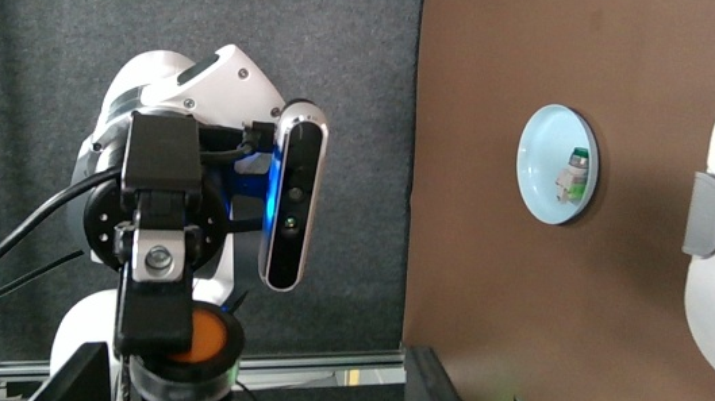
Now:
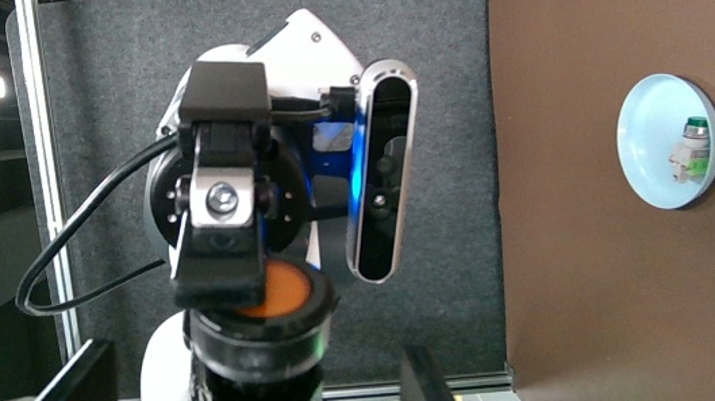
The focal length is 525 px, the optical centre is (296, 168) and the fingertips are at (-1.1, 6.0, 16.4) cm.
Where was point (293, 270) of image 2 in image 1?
[214, 318]
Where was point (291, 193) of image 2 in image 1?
[212, 219]
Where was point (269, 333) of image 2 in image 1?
[193, 376]
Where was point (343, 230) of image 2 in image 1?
[257, 241]
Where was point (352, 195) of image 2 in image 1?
[266, 215]
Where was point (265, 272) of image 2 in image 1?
[192, 323]
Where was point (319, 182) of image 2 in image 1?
[237, 201]
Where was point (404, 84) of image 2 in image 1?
[317, 128]
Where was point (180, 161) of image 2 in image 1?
[115, 191]
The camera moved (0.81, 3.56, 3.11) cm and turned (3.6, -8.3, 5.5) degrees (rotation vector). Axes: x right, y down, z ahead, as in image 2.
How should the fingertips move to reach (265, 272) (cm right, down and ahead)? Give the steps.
Same point in image 1: (192, 323)
Lens distortion: small
Without the rotation = (192, 323) rotated by (-3.6, 8.3, -5.5) degrees = (285, 363)
Parallax in y = 363 − 272 = 91 px
Pixels from centre = 363 − 168 = 195 px
Depth = (focal length × move down − pixels from centre × move ahead) / parallax = (525 × 3.56 − 195 × 3.11) / 91 = (1869 − 606.45) / 91 = 1262.55 / 91 = 13.9 cm
Right of the camera = (x − centre x) × depth / focal length = (265 − 296) × 13.9 / 525 = -0.8 cm
Down from the camera = (y − centre y) × depth / focal length = (272 − 168) × 13.9 / 525 = 2.8 cm
From the fingertips = (right, down, depth) − fingertips = (-0.8, 2.8, 13.9) − (-1.1, 6.0, 16.4) = (0.3, -3.2, -2.5) cm
Between the fingers? no
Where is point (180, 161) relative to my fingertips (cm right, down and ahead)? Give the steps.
Same point in image 1: (115, 191)
Lens distortion: small
Without the rotation = (115, 191) rotated by (-3.6, 8.3, -5.5) degrees = (200, 236)
Parallax in y = 236 − 161 = 75 px
Pixels from centre = 236 − 168 = 68 px
Depth = (focal length × move down − pixels from centre × move ahead) / parallax = (525 × 3.56 − 68 × 3.11) / 75 = (1869 − 211.48) / 75 = 1657.52 / 75 = 22.1 cm
Right of the camera = (x − centre x) × depth / focal length = (180 − 296) × 22.1 / 525 = -4.9 cm
Down from the camera = (y − centre y) × depth / focal length = (161 − 168) × 22.1 / 525 = -0.3 cm
From the fingertips = (right, down, depth) − fingertips = (-4.9, -0.3, 22.1) − (-1.1, 6.0, 16.4) = (-3.8, -6.3, 5.7) cm
Between the fingers? no
